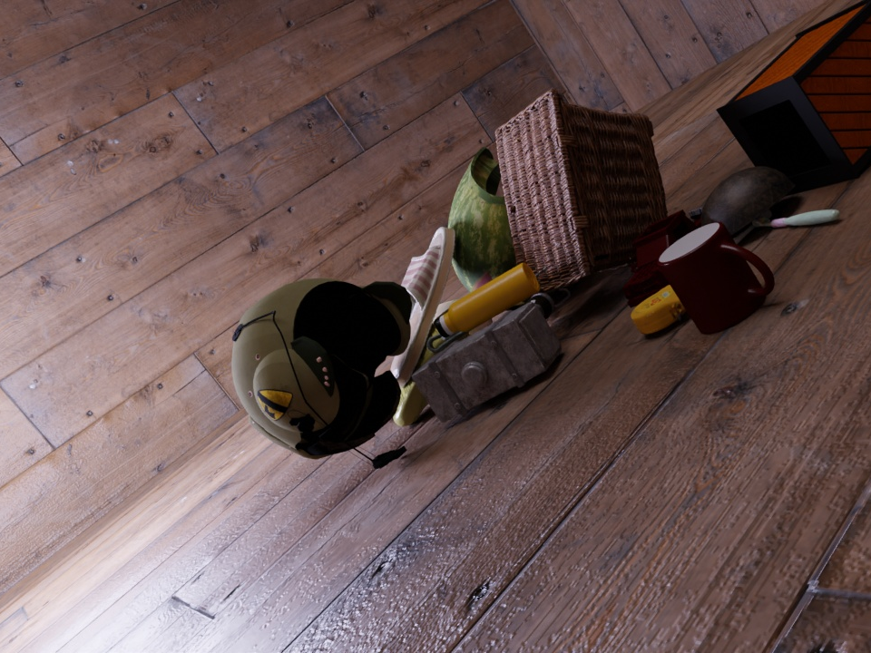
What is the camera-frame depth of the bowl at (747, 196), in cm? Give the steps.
Opposite edges: (705, 224), (763, 166)
True size across the line of sight: about 10.0 cm
Size in the image = sqrt((763 - 705)^2 + (224 - 166)^2) = 82 px
Focal length: about 830 px
Distance from the camera = focal length * true size / size in the image = 830 * 10.0 / 82 = 101.2 cm
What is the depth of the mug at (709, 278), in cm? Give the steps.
Opposite edges: (687, 233), (747, 318)
True size across the line of sight: about 9.8 cm
Size in the image = sqrt((747 - 687)^2 + (318 - 233)^2) = 104 px
Distance from the camera = focal length * true size / size in the image = 830 * 9.8 / 104 = 78.2 cm
